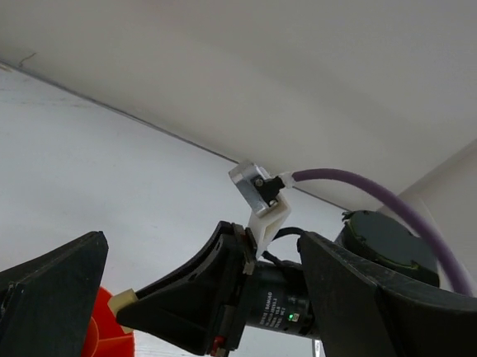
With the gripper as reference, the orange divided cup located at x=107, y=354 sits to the left.
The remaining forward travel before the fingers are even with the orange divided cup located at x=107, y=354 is 0.007m.
